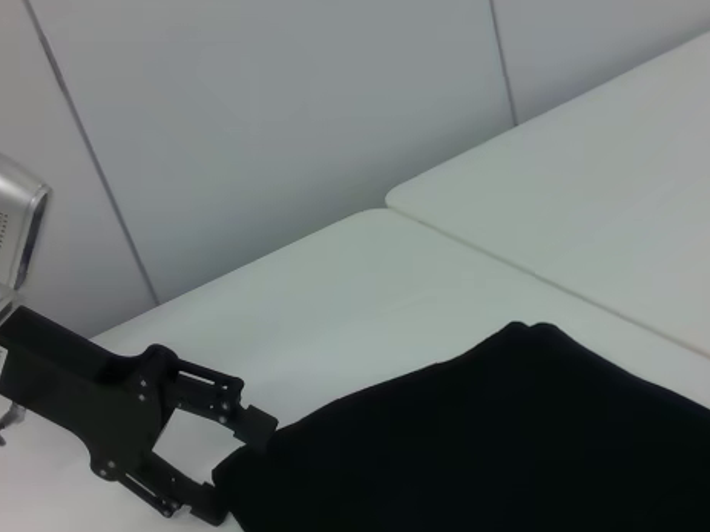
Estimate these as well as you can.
**Question:** distance from camera to the spot at <94, 287>?
**Answer:** 32 inches.

**Question:** If I'm looking through this camera, how far away is the spot at <664, 63>?
**Answer:** 37 inches.

**Question:** The spot at <132, 505> — depth?
**Answer:** 22 inches.

**Question:** What depth would a depth sensor at the camera report for the spot at <581, 164>?
**Answer:** 31 inches.

**Question:** Quick sanity check: the spot at <59, 315> more than 55 inches out from the camera?
**Answer:** No.

